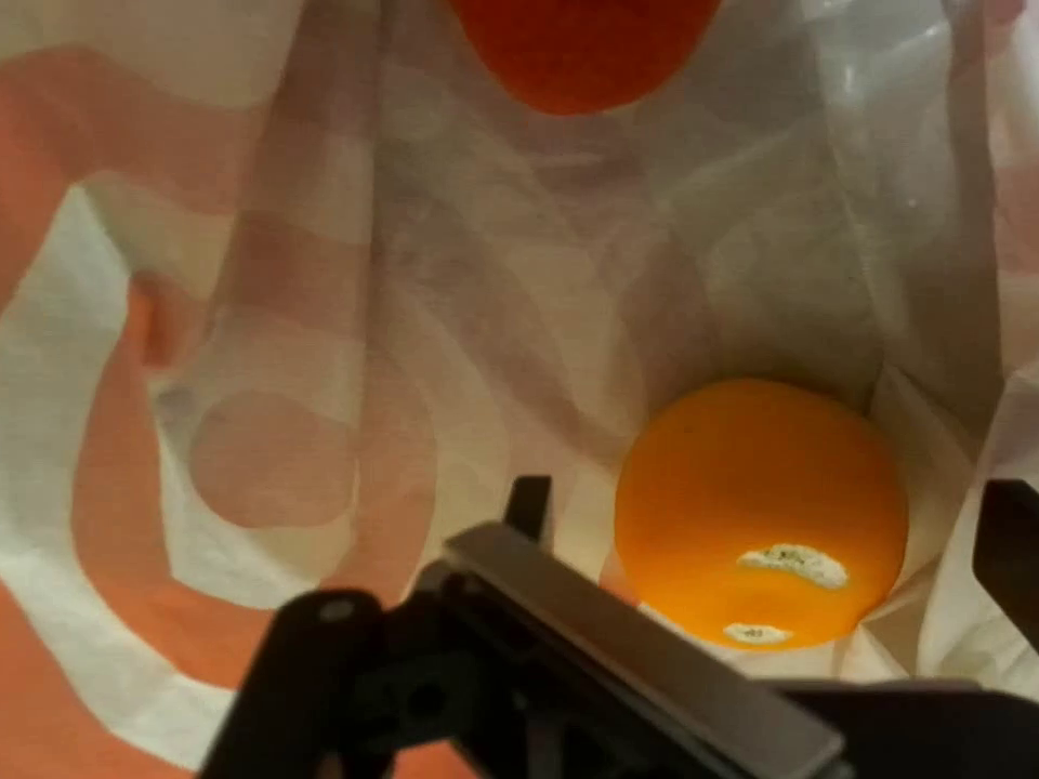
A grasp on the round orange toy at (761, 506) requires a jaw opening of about 0.061 metres.
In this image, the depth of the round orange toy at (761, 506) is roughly 0.158 metres.
